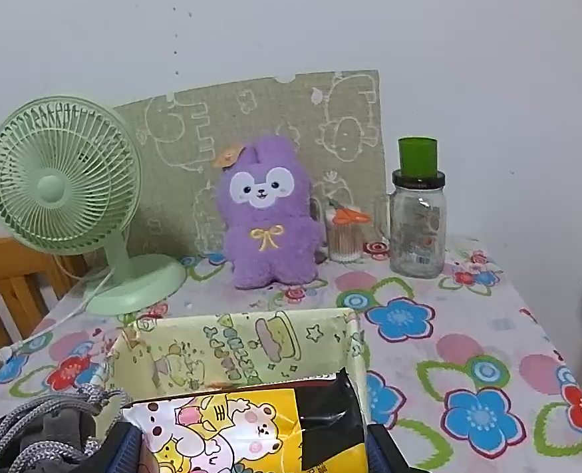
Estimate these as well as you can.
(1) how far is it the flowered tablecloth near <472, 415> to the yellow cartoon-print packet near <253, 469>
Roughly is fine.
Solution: 29 centimeters
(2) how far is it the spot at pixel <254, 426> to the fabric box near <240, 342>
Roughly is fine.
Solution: 23 centimeters
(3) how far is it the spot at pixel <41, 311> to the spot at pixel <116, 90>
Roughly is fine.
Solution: 49 centimeters
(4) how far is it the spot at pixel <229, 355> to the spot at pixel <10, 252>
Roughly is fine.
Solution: 61 centimeters
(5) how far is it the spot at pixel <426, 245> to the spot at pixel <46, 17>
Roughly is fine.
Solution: 71 centimeters
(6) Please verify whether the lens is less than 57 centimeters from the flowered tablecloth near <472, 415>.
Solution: yep
